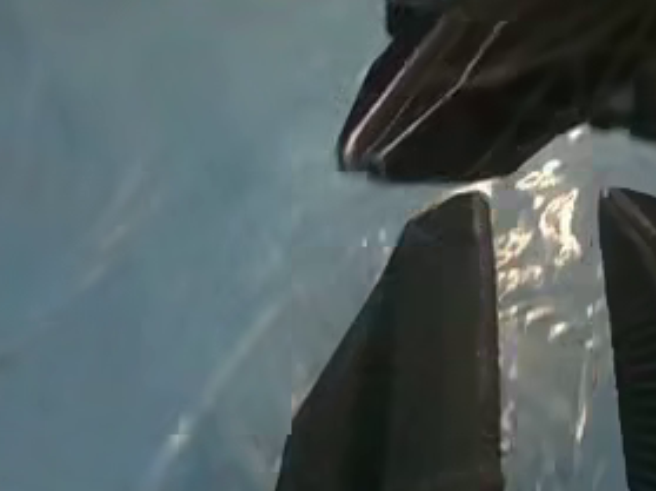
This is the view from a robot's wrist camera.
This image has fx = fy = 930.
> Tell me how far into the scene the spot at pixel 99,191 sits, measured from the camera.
34.2 cm
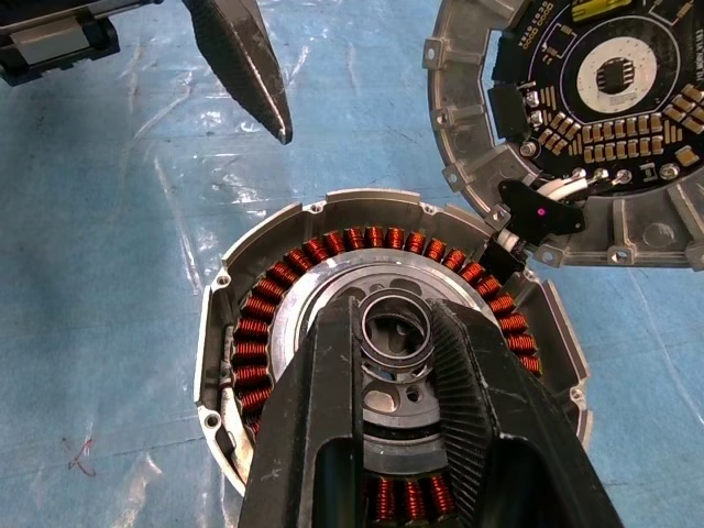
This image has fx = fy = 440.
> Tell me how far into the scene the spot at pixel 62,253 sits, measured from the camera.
13.1 cm
